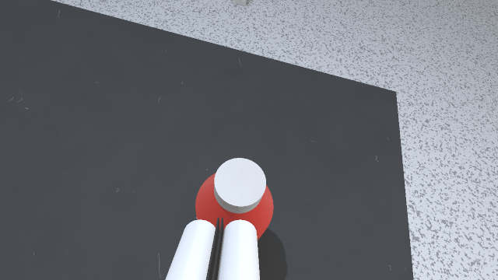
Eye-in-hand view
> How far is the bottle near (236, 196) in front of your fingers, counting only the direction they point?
3.6 cm
